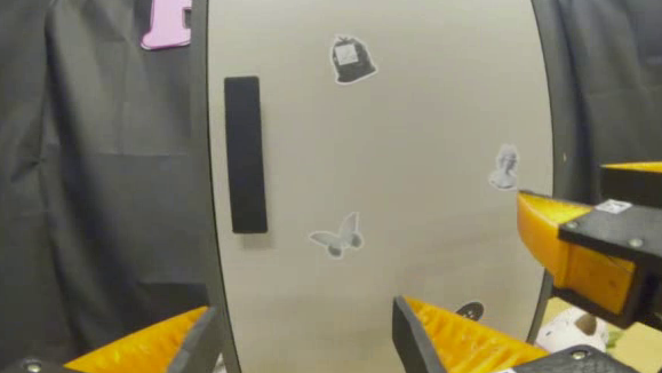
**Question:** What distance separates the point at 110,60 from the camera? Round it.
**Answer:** 95 centimeters

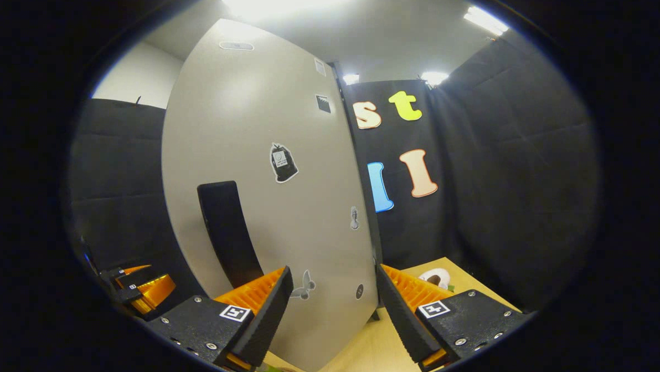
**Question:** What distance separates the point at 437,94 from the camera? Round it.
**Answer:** 89 centimeters

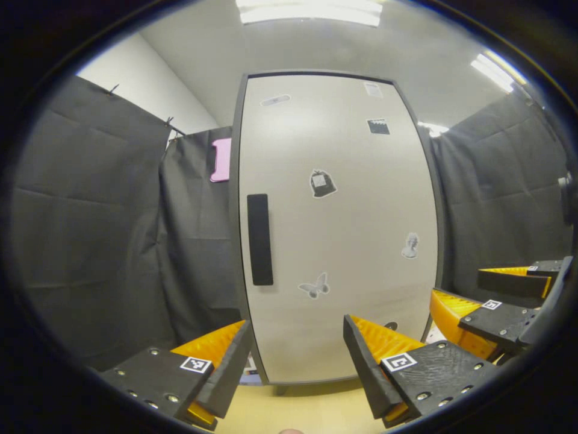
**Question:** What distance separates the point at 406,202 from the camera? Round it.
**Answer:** 32 centimeters

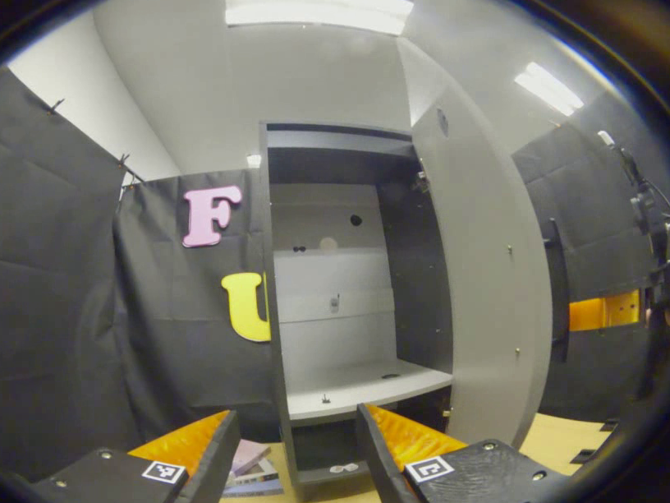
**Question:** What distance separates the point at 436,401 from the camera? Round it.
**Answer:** 52 centimeters

